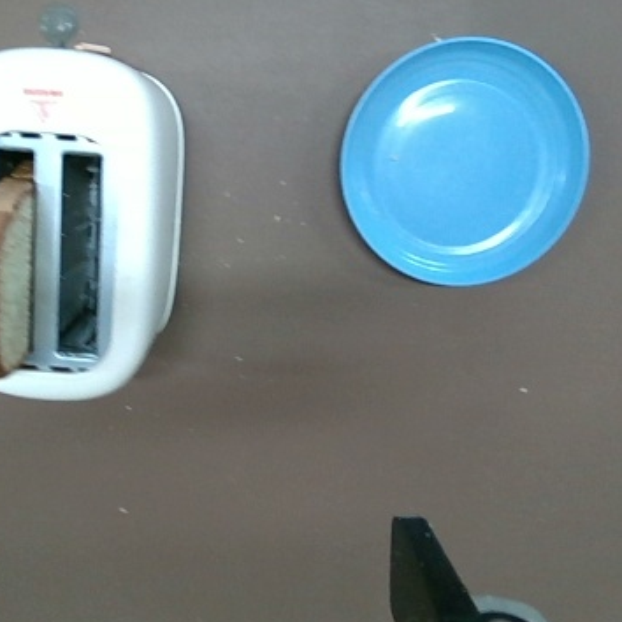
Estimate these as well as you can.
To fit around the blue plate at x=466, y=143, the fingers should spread 198 mm.
